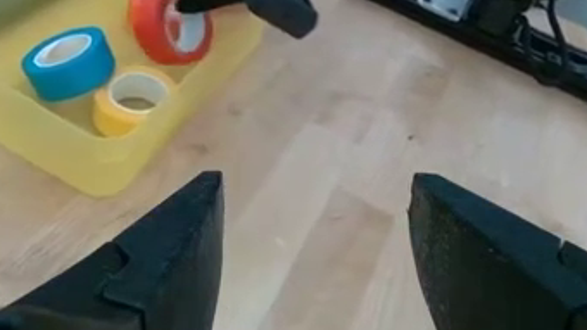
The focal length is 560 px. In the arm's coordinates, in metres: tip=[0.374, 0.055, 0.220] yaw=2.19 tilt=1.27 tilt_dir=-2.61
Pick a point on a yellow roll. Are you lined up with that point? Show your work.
Yellow roll: pixel (144, 85)
Spot straight below the gripper: below the picture
Gap right in the picture ≈ -0.052 m
Gap up in the picture ≈ 0.258 m
Picture right, in the arm's axes = (cos(yaw), sin(yaw)) = (cos(2.19), sin(2.19)) = (-0.580, 0.814)
Picture up, in the arm's axes = (-sin(yaw), cos(yaw)) = (-0.814, -0.580)
Move = gap right * picture right + gap up * picture up = -0.052 * (-0.580, 0.814) + 0.258 * (-0.814, -0.580) = (-0.180, -0.192) m
New position = tip + move = (0.374, 0.055) + (-0.180, -0.192) = (0.194, -0.137) m
Length of the move = sqrt((-0.180)^2 + (-0.192)^2) = 0.263 m
Lined up (within 0.02 m)? 0.263 >= 0.02, so no
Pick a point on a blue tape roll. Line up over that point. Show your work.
Blue tape roll: pixel (71, 61)
Spot straight below the gripper: below the picture
Gap right in the picture ≈ -0.102 m
Gap up in the picture ≈ 0.240 m
Picture right, in the arm's axes = (cos(yaw), sin(yaw)) = (cos(2.19), sin(2.19)) = (-0.580, 0.814)
Picture up, in the arm's axes = (-sin(yaw), cos(yaw)) = (-0.814, -0.580)
Move = gap right * picture right + gap up * picture up = -0.102 * (-0.580, 0.814) + 0.240 * (-0.814, -0.580) = (-0.136, -0.222) m
New position = tip + move = (0.374, 0.055) + (-0.136, -0.222) = (0.238, -0.167) m
Length of the move = sqrt((-0.136)^2 + (-0.222)^2) = 0.260 m
Lined up before the move (within 0.02 m)? 0.260 >= 0.02, so no
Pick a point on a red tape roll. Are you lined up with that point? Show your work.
Red tape roll: pixel (171, 33)
Spot straight below the gripper: below the picture
Gap right in the picture ≈ -0.040 m
Gap up in the picture ≈ 0.299 m
Picture right, in the arm's axes = (cos(yaw), sin(yaw)) = (cos(2.19), sin(2.19)) = (-0.580, 0.814)
Picture up, in the arm's axes = (-sin(yaw), cos(yaw)) = (-0.814, -0.580)
Move = gap right * picture right + gap up * picture up = -0.040 * (-0.580, 0.814) + 0.299 * (-0.814, -0.580) = (-0.220, -0.206) m
New position = tip + move = (0.374, 0.055) + (-0.220, -0.206) = (0.154, -0.151) m
Length of the move = sqrt((-0.220)^2 + (-0.206)^2) = 0.301 m
Lined up (within 0.02 m)? 0.301 >= 0.02, so no
